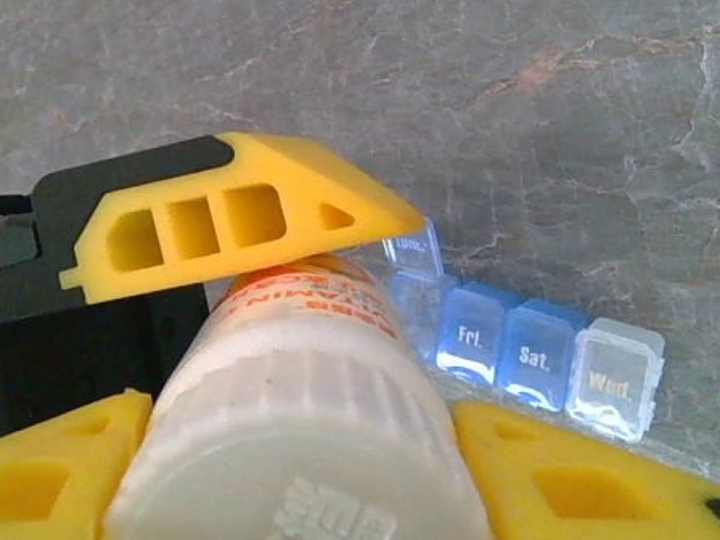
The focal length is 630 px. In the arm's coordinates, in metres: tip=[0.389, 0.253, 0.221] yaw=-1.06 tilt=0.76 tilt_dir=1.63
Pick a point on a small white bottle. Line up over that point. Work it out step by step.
Small white bottle: at (299, 458)
Going straight down, the gripper lands at: (639, 228)
Gap right in the picture ≈ 0.019 m, after correcting for the viewing angle (in raw pixels, the point is left of the landing spot)
Gap up in the picture ≈ 0.013 m, after correcting for the viewing angle (in raw pixels, the point is below the landing spot)
Picture right, in the arm's axes = (cos(yaw), sin(yaw)) = (cos(-1.06), sin(-1.06)) = (0.489, -0.872)
Picture up, in the arm's axes = (-sin(yaw), cos(yaw)) = (0.872, 0.489)
Move = gap right * picture right + gap up * picture up = 0.019 * (0.489, -0.872) + 0.013 * (0.872, 0.489) = (0.021, -0.010) m
Target = tip + move = (0.389, 0.253) + (0.021, -0.010) = (0.410, 0.243) m
Length of the move = sqrt(0.021^2 + (-0.010)^2) = 0.023 m
Lined up before the move (within 0.02 m)? 0.023 >= 0.02, so no
